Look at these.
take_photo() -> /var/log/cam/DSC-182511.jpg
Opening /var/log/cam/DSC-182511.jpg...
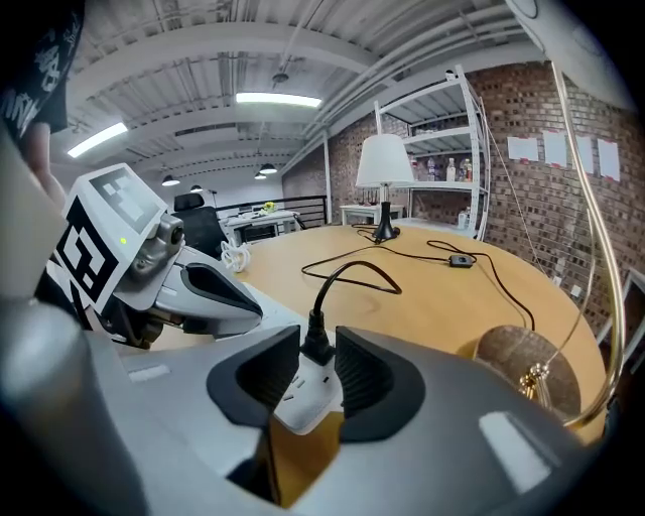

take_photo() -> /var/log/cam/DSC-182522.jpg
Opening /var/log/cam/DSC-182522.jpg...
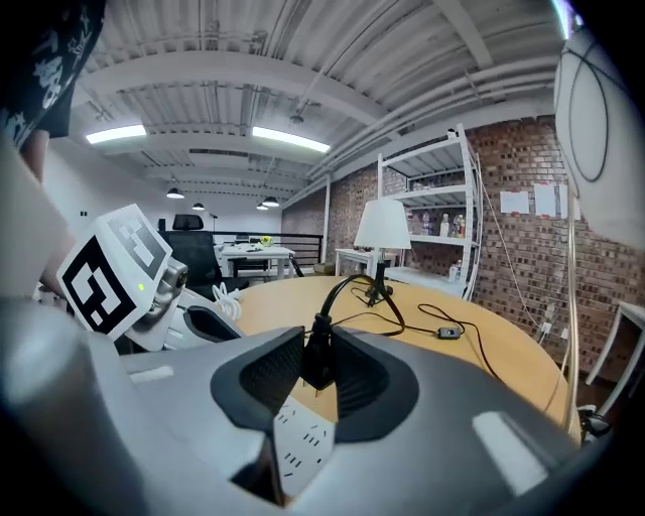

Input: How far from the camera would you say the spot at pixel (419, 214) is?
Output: 1.61 metres.
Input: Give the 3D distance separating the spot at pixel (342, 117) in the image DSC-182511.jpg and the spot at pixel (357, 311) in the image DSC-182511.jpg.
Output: I'd say 3.28 metres.
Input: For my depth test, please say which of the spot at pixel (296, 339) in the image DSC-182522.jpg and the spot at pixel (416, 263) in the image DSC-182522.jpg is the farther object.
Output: It would be the spot at pixel (416, 263) in the image DSC-182522.jpg.
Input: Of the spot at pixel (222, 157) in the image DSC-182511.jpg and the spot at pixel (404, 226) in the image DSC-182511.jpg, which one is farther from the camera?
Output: The spot at pixel (222, 157) in the image DSC-182511.jpg lies farther out.
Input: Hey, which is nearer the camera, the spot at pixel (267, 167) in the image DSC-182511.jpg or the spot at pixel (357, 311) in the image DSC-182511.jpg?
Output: The spot at pixel (357, 311) in the image DSC-182511.jpg is nearer the lens.
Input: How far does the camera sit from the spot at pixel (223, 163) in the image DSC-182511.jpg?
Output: Close to 3.90 metres.
